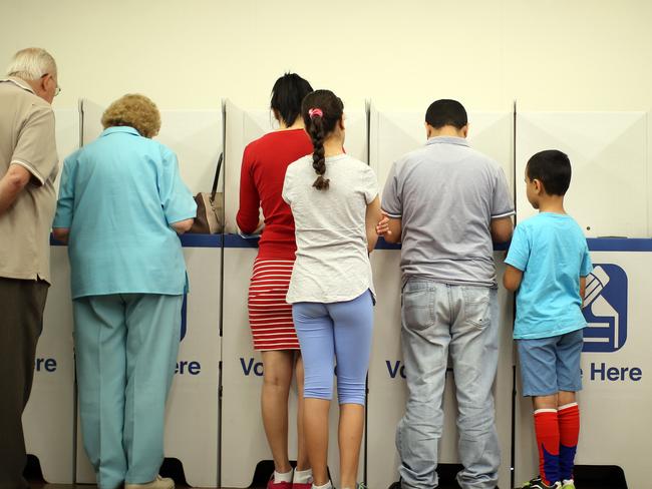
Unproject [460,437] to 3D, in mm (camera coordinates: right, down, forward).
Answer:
(485, 695, 5387)

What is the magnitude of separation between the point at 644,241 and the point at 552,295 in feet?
1.97

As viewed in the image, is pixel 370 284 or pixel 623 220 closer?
pixel 370 284

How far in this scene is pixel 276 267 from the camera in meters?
5.18

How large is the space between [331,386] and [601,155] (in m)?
1.99

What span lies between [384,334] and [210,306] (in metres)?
0.70

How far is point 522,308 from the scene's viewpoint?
212 inches

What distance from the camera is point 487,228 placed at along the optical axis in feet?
17.7

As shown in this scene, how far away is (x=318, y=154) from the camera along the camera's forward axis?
4562 millimetres

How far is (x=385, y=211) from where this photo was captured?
5.54 metres

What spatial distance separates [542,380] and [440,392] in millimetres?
365

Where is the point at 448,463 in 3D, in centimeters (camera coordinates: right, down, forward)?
(47, 84, 572)

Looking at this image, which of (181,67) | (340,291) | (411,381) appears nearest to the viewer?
(340,291)

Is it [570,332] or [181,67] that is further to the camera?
[181,67]

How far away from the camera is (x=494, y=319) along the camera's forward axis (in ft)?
17.7

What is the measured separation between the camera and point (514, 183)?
6211mm

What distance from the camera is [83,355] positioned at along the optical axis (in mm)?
5434

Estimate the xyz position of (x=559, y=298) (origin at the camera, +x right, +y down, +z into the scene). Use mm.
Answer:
(828, 191, 5316)

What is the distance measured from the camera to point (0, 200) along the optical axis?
460cm

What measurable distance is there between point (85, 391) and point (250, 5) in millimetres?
3639

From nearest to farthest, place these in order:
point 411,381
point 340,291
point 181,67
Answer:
point 340,291, point 411,381, point 181,67

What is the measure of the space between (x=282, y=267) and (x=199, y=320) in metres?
0.79

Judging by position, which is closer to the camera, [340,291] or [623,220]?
[340,291]
